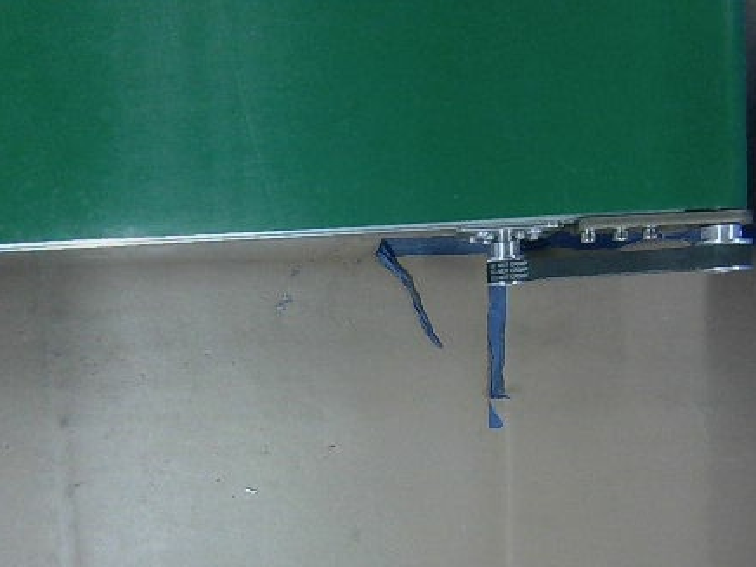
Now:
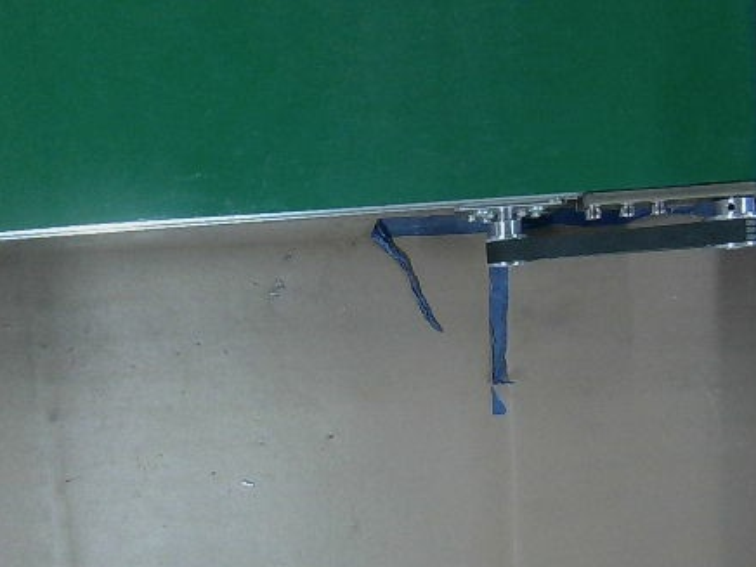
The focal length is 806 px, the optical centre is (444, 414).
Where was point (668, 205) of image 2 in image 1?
[659, 230]
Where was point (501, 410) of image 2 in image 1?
[498, 424]
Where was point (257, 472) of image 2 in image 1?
[260, 480]
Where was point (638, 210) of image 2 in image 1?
[631, 235]
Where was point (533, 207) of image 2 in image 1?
[531, 229]
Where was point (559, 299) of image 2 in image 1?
[555, 318]
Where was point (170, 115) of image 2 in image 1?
[189, 135]
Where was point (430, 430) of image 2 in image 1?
[429, 442]
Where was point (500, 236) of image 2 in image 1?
[499, 257]
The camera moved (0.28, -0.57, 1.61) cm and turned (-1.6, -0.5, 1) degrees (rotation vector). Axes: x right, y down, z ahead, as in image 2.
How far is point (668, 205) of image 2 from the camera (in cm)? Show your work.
In image 1: (659, 230)
Lens distortion: small
Without the rotation = (659, 230) rotated by (1.6, 0.5, -1) degrees = (665, 202)
Parallax in x = 665 - 668 = -3 px, too small to triangulate
Depth by eye ≈ 35.3 cm
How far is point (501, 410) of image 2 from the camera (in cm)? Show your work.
In image 1: (498, 424)
Lens distortion: small
Without the rotation = (498, 424) rotated by (1.6, 0.5, -1) degrees = (505, 400)
Parallax in y = 400 - 410 = -10 px
Pixels from centre = 400 - 414 = -14 px
Depth = (focal length · move down - pixels from centre · move ahead) / parallax = (806 · (-0.57) - (-14) · 1.61) / (-10) = (-459.42 - (-22.54)) / (-10) = -436.88 / (-10) = 43.7 cm
